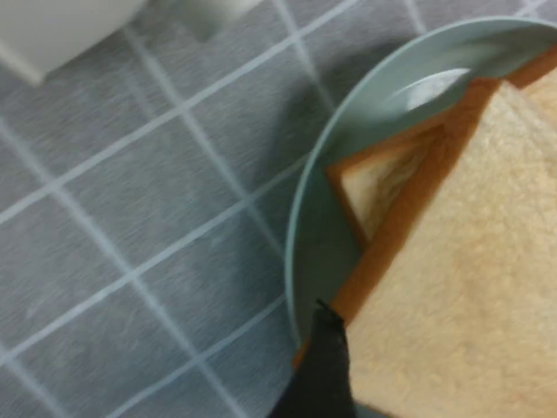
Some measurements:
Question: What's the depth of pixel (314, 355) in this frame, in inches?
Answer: About 3.6 inches.

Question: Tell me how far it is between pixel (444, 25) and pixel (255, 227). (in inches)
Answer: About 4.4 inches.

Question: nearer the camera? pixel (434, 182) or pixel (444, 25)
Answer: Pixel (434, 182).

